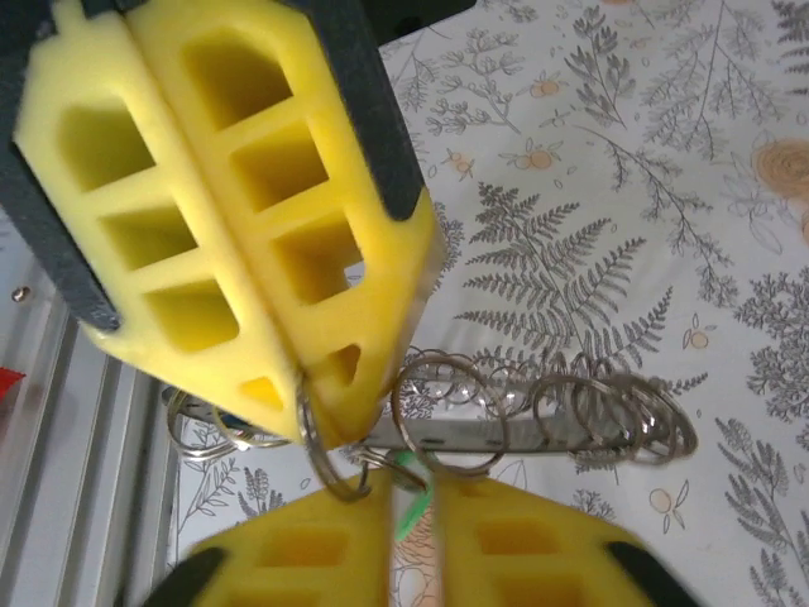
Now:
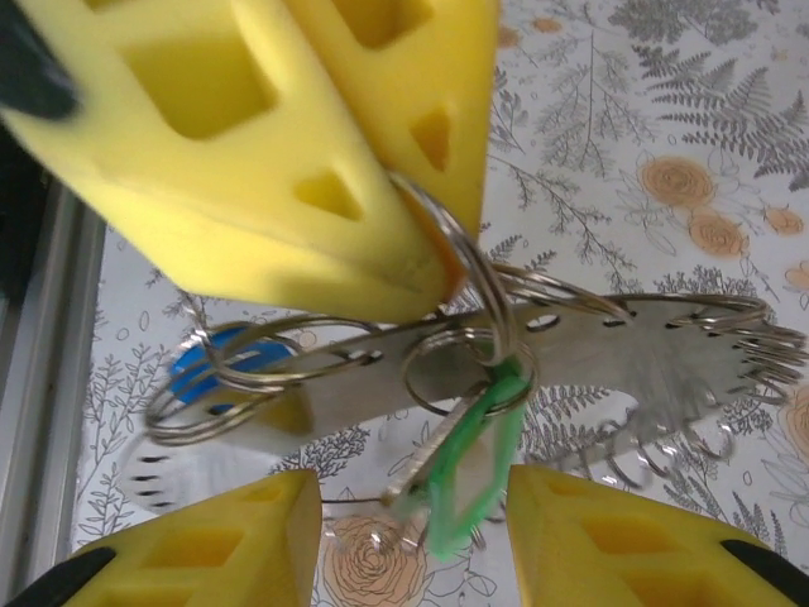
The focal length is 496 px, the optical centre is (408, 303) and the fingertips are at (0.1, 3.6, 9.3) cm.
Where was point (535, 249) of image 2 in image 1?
[623, 235]
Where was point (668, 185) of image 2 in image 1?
[786, 172]
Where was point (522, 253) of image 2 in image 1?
[609, 238]
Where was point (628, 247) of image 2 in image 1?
[727, 240]
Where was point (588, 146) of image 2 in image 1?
[699, 122]
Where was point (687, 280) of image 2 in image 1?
[789, 282]
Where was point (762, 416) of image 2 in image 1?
out of view
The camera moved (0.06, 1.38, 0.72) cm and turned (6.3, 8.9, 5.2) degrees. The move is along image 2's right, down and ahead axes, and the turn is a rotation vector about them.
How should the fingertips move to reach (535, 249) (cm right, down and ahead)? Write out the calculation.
In image 1: (623, 235)
Lens distortion: small
Without the rotation = (623, 235) rotated by (-6.3, -8.9, -5.2) degrees = (531, 277)
Disparity in y = 277 - 249 = 28 px
Pixels from centre = 277 - 303 = -26 px
Depth = (focal length * move down - pixels from centre * move ahead) / disparity = (496 * 1.38 - (-26) * 0.72) / 28 = (684.48 - (-18.72)) / 28 = 703.2 / 28 = 25.1 cm
Right of the camera = (x - centre x) * depth / focal length = (535 - 408) * 25.1 / 496 = 6.4 cm
Down from the camera = (y - centre y) * depth / focal length = (249 - 303) * 25.1 / 496 = -2.7 cm
Offset = (right, down, depth) - fingertips = (6.4, -2.7, 25.1) - (0.1, 3.6, 9.3) = (6.3, -6.3, 15.8) cm
Would closing now pinch that exact spot? no
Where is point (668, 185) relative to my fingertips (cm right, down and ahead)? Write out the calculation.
In image 1: (786, 172)
Lens distortion: small
Without the rotation = (786, 172) rotated by (-6.3, -8.9, -5.2) degrees = (660, 212)
Disparity in y = 212 - 185 = 27 px
Pixels from centre = 212 - 303 = -91 px
Depth = (focal length * move down - pixels from centre * move ahead) / disparity = (496 * 1.38 - (-91) * 0.72) / 27 = (684.48 - (-65.52)) / 27 = 750 / 27 = 27.8 cm
Right of the camera: about 14.7 cm
Down from the camera: about -6.7 cm
Offset = (right, down, depth) - fingertips = (14.7, -6.7, 27.8) - (0.1, 3.6, 9.3) = (14.6, -10.3, 18.5) cm
Would closing now pinch that exact spot? no
